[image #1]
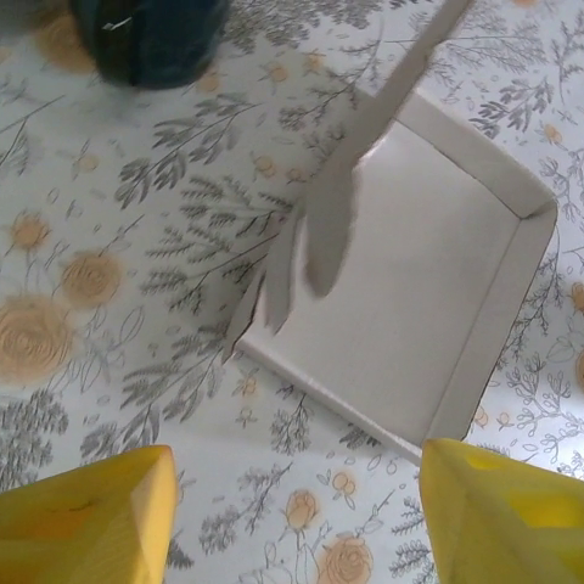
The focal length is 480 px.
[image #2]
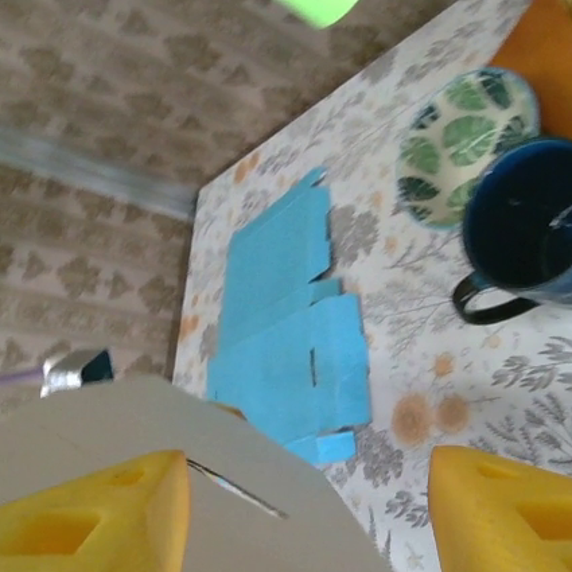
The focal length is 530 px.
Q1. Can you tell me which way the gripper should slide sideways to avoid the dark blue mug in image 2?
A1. Left

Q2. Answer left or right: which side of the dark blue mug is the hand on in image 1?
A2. Right

